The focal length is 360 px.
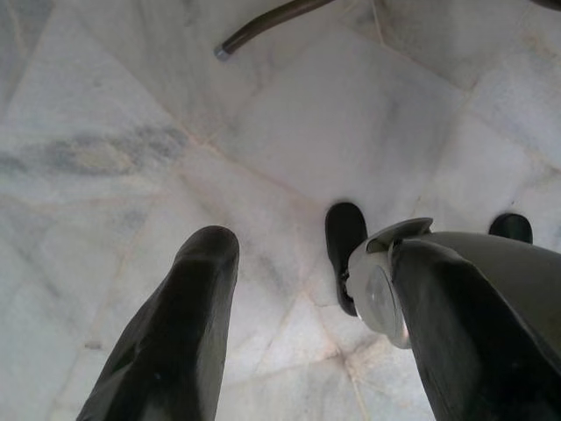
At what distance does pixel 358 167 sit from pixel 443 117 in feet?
0.550

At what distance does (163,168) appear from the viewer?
0.629m

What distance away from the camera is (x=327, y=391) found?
0.642m

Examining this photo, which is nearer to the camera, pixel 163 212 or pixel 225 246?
pixel 225 246

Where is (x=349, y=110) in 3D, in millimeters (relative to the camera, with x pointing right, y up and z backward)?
(112, 170, -610)

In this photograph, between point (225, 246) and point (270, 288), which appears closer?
point (225, 246)

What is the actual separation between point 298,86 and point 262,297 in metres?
0.373

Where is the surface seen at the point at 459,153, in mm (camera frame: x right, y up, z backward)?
(302, 96, -611)

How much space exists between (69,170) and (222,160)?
277 mm

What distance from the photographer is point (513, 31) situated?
0.599 metres

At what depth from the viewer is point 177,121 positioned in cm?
62.2

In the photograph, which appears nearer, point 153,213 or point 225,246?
point 225,246

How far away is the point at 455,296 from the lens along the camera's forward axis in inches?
2.78

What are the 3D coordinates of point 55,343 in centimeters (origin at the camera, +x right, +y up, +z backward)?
(-42.1, -24.7, -65.6)

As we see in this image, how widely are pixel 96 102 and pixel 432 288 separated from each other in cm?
68.8

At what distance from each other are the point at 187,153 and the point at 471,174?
19.39 inches

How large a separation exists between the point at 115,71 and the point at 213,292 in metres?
0.670

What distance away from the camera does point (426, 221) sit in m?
0.301

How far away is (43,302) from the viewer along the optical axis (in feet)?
2.146

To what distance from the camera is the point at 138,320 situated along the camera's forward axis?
65mm

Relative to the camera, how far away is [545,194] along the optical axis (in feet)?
2.002
